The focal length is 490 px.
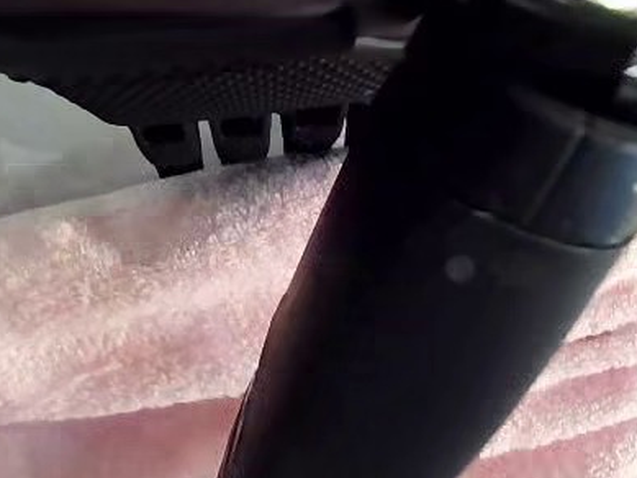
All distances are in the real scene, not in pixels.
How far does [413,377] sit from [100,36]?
52 mm

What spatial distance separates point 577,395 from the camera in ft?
0.471

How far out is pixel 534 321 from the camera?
5.4 cm

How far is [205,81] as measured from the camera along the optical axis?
6.9cm

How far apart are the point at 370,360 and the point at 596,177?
3.0cm

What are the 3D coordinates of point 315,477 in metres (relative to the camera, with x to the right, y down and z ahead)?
(0.000, 0.032, 0.066)

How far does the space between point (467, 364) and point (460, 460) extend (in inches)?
0.75

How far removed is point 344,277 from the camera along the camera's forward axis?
2.25 inches

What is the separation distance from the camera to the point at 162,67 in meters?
0.064

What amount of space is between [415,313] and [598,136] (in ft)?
0.078

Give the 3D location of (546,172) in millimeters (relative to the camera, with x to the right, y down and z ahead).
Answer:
(20, -6, 46)

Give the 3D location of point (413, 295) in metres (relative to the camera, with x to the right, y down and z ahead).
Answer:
(0.010, 0.006, 0.053)

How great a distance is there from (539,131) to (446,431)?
37 millimetres

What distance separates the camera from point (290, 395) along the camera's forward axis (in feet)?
0.212

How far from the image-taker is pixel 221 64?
0.064m

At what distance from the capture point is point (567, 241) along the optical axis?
4.9 cm

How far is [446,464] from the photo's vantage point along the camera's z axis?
0.065 metres

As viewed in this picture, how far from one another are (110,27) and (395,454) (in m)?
0.060
